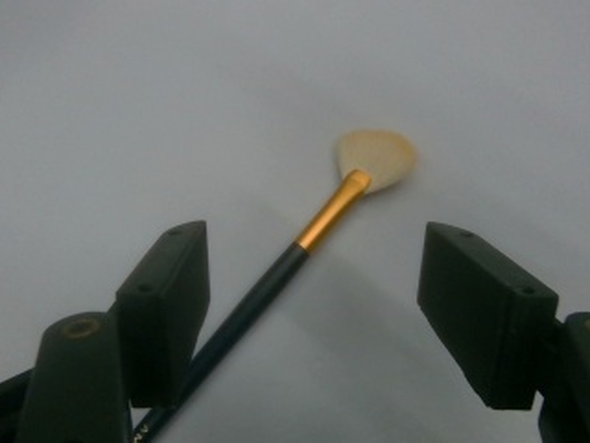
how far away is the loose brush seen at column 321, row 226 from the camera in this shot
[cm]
approximately 14.3cm

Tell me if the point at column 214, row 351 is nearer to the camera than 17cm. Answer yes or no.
yes

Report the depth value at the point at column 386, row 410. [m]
approximately 0.127m

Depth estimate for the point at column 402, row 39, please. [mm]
approximately 178mm

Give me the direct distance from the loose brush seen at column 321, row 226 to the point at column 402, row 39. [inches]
approximately 3.8in

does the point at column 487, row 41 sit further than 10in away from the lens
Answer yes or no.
no

